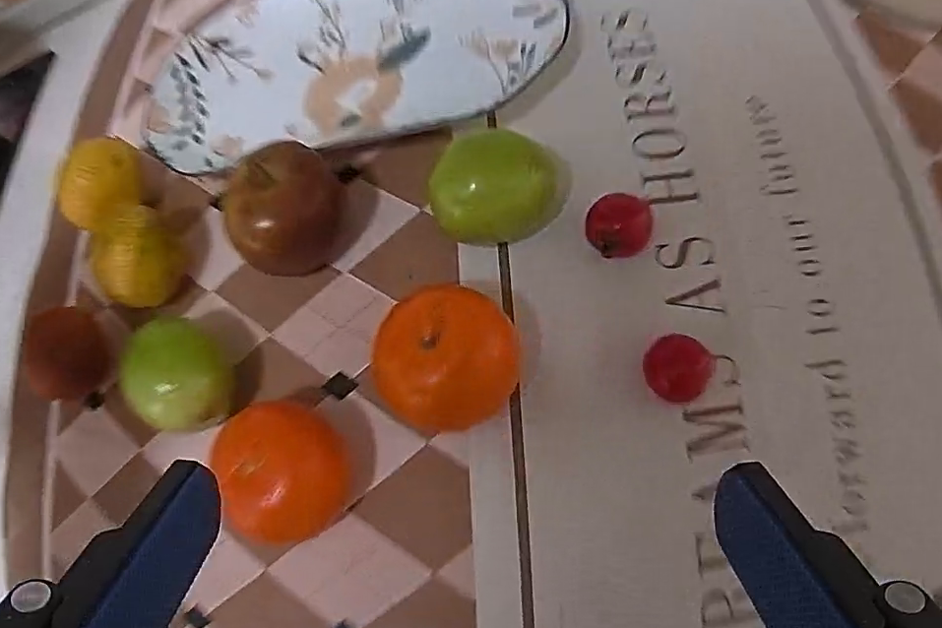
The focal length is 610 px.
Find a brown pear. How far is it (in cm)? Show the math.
Pixel: (282, 209)
Opposite edges: (254, 269), (313, 151)
Apparent span = √((313 − 254)² + (269 − 151)²) = 132 px
Real span ≈ 6.6 cm
Depth = focal length × real span ÷ apparent span = 610 × 6.6 ÷ 132 = 30.5 cm
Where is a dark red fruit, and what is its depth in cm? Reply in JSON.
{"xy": [68, 351], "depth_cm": 30.5}
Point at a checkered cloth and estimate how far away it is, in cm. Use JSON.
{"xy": [312, 571], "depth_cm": 26.1}
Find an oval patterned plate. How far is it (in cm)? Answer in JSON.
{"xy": [361, 59], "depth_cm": 35.7}
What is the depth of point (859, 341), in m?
0.247
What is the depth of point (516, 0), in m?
0.351
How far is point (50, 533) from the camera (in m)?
0.294
